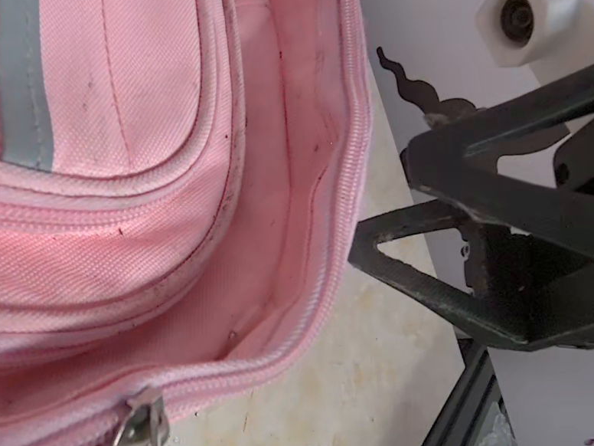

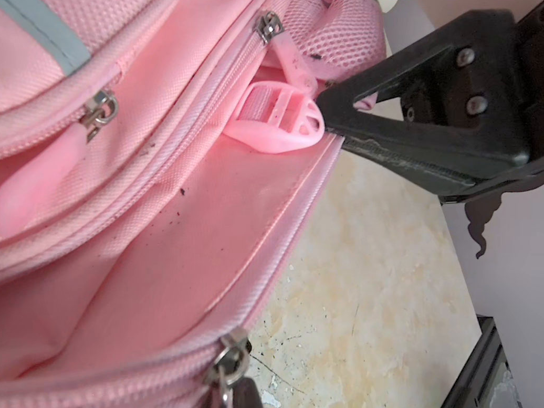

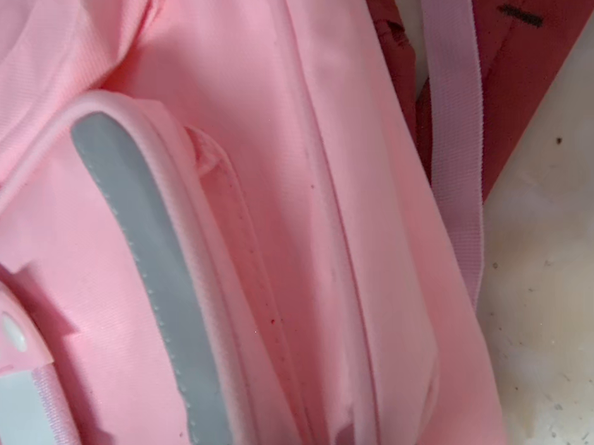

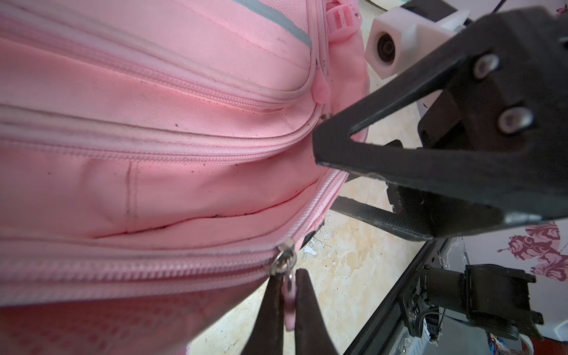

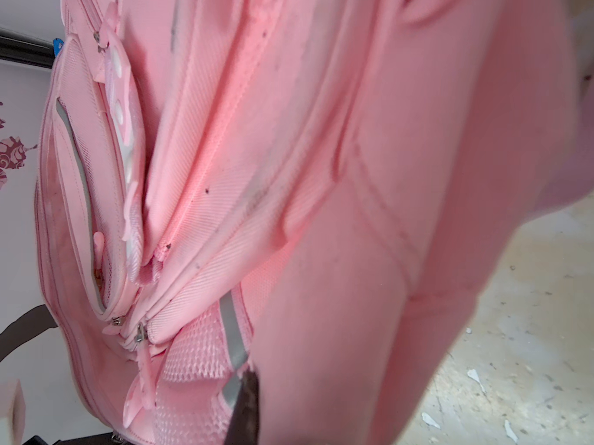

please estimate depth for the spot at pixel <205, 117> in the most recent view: 0.089 m
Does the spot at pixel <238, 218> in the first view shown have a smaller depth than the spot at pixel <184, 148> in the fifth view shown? no
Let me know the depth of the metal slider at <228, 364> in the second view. 0.092 m
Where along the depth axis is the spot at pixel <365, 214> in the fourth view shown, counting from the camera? 0.130 m
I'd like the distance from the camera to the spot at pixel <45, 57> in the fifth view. 0.546 m
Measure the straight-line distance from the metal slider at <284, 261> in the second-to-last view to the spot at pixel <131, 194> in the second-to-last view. 0.073 m
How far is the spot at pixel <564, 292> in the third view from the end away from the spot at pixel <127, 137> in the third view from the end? 0.150 m
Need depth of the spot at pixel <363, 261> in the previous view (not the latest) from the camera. 0.305 m
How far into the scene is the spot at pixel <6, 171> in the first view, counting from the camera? 0.088 m
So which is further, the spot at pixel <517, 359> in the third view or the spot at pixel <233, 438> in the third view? the spot at pixel <517, 359> in the third view
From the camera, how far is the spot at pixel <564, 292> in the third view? 0.146 m
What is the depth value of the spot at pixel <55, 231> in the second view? 0.093 m
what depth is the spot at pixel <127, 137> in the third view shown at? 0.098 m
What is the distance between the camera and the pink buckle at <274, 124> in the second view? 0.142 m
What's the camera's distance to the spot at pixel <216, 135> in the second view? 0.138 m
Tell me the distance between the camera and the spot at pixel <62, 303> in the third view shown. 0.144 m
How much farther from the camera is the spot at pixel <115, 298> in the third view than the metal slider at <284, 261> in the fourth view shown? 0.036 m
